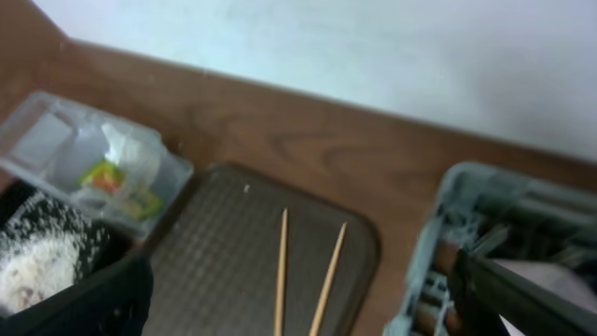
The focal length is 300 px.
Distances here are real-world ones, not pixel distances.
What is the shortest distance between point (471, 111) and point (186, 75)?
528 millimetres

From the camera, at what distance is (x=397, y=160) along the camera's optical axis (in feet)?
1.416

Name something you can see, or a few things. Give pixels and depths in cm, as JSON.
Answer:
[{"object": "pale wall", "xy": [374, 47], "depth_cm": 38.0}]

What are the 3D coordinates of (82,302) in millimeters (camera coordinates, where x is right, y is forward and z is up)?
(-47, 66, -30)

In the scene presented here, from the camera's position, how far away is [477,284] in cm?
8.2

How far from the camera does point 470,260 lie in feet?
0.281

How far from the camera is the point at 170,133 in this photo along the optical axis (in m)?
0.555

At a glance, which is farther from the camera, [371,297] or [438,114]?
[438,114]

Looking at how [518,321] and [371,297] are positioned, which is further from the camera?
[371,297]

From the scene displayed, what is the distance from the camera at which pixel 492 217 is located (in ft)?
1.146

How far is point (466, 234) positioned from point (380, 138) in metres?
0.177

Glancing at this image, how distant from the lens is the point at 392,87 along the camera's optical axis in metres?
0.424

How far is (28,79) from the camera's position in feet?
2.465

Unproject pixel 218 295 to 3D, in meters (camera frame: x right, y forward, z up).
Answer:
(-0.099, 0.389, -0.166)

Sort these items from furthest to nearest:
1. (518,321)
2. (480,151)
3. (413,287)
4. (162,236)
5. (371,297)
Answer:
(162,236) > (480,151) > (371,297) > (413,287) > (518,321)

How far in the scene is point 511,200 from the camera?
0.311 m

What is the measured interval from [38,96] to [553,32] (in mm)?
728

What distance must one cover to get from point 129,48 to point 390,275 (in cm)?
72.2
